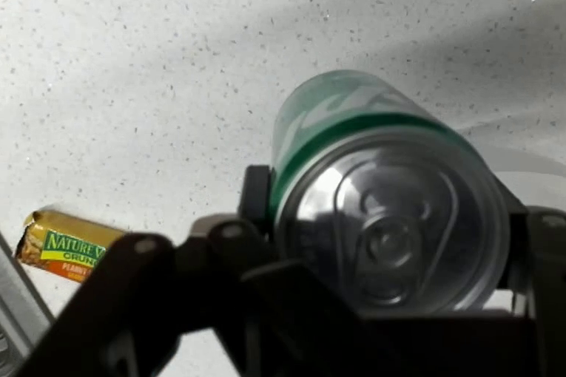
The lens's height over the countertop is 33 cm.
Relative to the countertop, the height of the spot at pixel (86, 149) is 0 cm.
